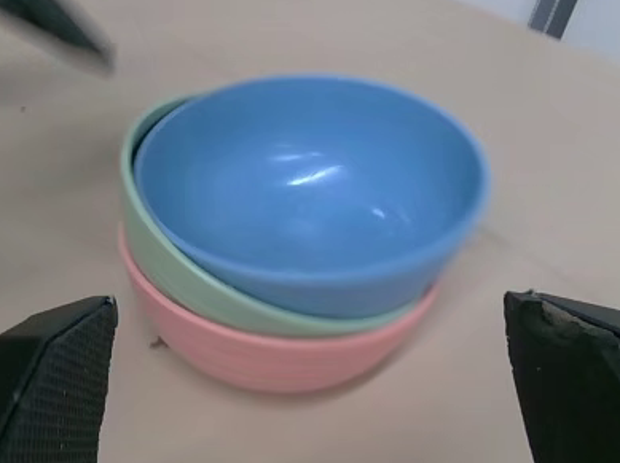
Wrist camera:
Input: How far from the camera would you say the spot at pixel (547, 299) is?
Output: Around 95 mm.
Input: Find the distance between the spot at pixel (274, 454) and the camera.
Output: Around 238 mm.
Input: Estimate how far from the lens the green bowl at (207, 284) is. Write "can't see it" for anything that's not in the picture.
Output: Around 209 mm.
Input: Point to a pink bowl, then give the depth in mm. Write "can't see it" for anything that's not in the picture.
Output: (278, 342), 215 mm
